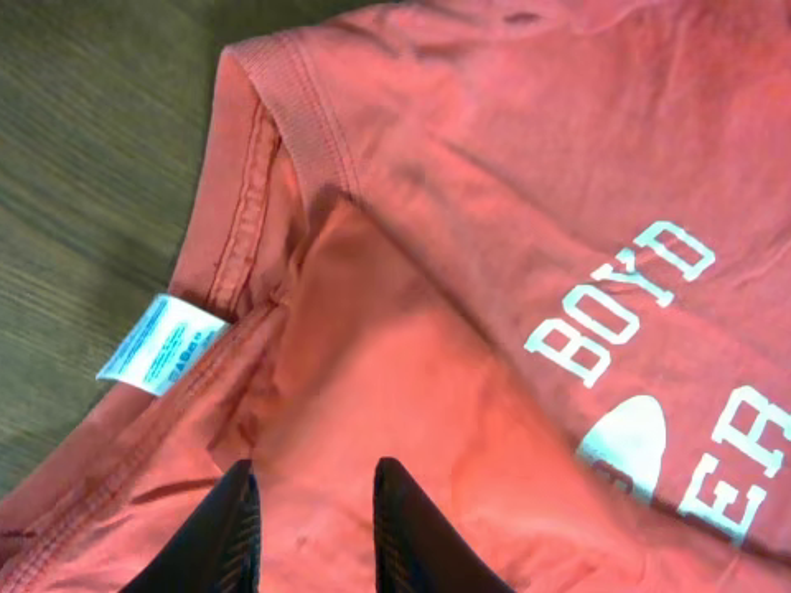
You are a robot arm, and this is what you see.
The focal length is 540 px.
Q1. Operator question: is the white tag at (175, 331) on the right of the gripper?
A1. nope

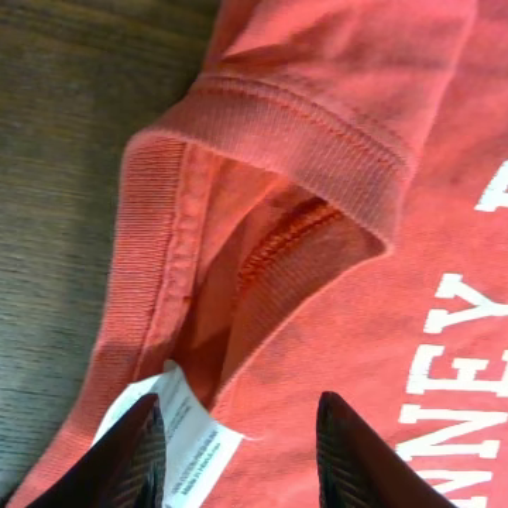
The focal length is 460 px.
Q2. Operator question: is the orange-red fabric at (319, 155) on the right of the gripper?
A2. yep

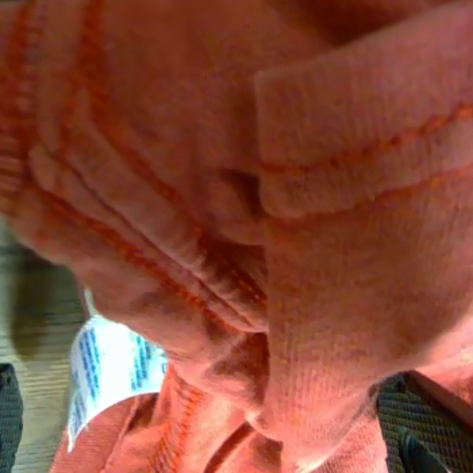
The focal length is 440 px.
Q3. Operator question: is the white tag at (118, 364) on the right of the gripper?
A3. nope

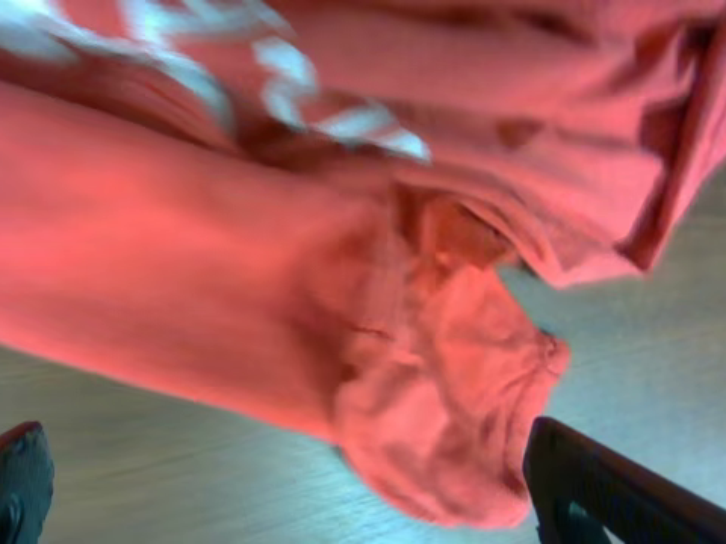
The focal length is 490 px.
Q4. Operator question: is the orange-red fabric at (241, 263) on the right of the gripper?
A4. nope

